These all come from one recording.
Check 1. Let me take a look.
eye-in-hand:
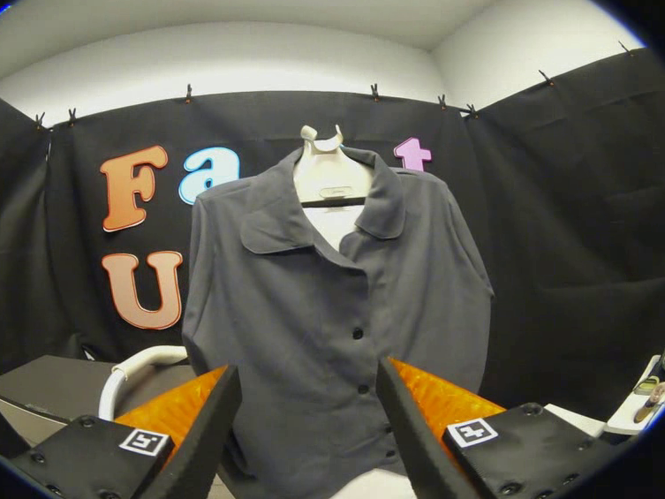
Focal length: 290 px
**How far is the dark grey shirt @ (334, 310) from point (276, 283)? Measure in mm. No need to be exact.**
~87 mm

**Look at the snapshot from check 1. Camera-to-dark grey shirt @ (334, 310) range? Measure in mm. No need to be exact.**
~380 mm

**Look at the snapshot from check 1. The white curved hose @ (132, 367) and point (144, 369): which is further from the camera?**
point (144, 369)

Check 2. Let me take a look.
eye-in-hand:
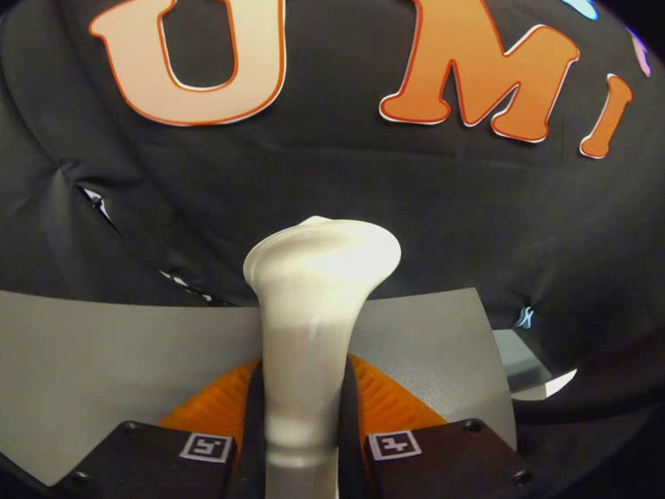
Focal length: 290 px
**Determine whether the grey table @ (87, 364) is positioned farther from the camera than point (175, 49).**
no

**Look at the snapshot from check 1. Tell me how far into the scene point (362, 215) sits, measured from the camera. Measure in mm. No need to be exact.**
~407 mm

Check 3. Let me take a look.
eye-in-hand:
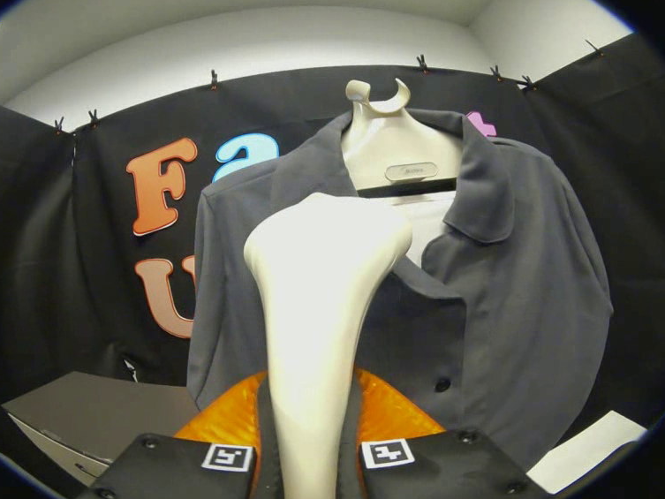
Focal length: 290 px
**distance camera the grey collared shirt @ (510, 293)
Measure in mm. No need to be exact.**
~230 mm

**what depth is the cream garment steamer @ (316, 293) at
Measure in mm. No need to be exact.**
~113 mm

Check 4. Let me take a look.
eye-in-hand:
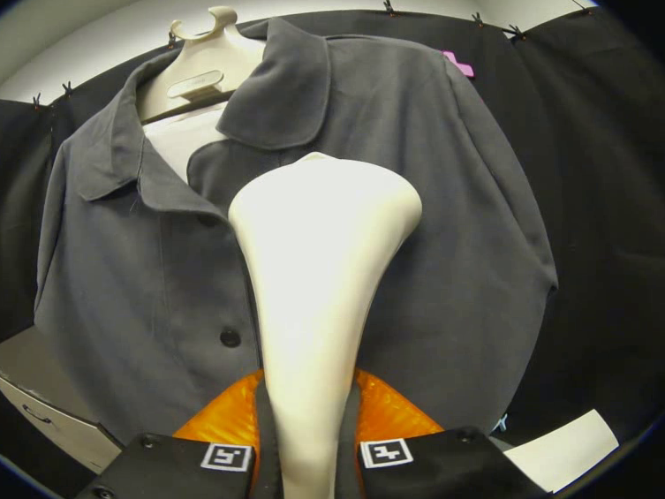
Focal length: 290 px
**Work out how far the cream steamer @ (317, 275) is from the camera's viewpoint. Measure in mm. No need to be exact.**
~113 mm

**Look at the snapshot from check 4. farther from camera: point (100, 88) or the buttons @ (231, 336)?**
point (100, 88)

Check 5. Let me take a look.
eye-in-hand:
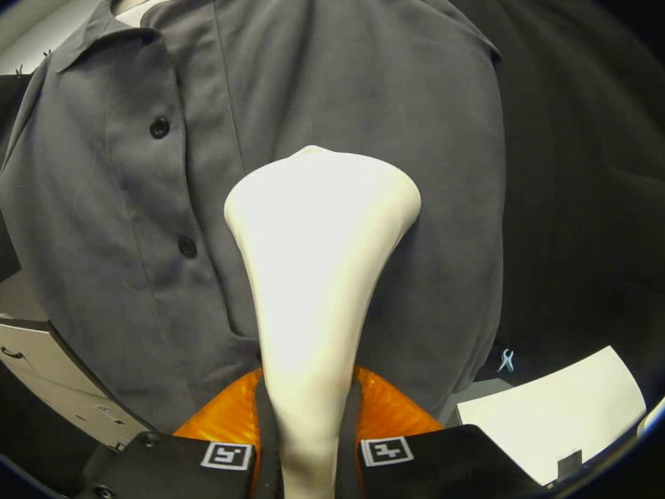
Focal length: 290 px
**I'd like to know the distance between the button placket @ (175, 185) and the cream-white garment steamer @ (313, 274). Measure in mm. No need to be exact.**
~128 mm

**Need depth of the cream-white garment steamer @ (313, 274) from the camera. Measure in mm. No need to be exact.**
~112 mm

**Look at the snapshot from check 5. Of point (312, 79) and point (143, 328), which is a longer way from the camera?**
point (143, 328)

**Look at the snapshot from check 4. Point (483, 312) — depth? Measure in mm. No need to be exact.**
~178 mm

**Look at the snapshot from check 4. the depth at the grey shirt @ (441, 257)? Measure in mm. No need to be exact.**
~183 mm

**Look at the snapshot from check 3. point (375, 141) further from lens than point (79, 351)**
no

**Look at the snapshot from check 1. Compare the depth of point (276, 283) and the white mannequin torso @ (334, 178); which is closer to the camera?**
point (276, 283)

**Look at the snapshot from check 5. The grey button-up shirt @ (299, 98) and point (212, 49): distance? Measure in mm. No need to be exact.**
~82 mm

